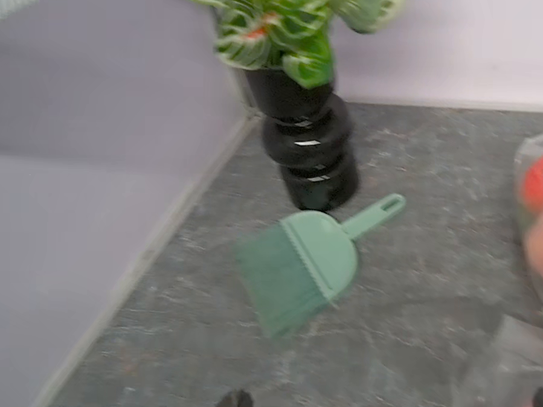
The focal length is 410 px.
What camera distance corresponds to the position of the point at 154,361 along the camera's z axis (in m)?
0.433

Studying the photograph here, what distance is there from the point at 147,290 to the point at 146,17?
312 millimetres

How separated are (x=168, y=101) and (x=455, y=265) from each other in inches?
16.87

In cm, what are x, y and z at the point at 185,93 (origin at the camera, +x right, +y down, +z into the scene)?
(-11.2, -14.7, 62.3)

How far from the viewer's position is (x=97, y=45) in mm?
516

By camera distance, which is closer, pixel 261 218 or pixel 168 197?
pixel 261 218

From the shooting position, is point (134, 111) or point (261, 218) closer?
point (261, 218)

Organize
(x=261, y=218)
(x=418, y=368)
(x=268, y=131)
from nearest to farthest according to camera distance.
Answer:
(x=418, y=368) < (x=268, y=131) < (x=261, y=218)

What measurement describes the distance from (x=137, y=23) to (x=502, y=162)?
1.557ft

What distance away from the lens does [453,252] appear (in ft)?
1.278

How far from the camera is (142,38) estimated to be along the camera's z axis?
1.832ft

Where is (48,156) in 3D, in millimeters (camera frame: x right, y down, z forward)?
(-215, -47, 489)

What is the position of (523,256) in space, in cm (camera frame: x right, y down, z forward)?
(24.9, 5.1, 35.8)

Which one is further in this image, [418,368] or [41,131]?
[41,131]

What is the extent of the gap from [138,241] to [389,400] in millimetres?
355

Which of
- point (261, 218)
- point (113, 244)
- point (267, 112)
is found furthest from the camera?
point (113, 244)

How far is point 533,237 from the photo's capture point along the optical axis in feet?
1.002

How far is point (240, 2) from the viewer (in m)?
0.310

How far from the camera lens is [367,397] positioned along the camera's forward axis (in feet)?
1.100

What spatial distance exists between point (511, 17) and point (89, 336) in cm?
60.4

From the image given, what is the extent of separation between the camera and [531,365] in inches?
11.73

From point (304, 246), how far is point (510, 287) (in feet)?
0.714

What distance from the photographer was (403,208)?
45.1 cm
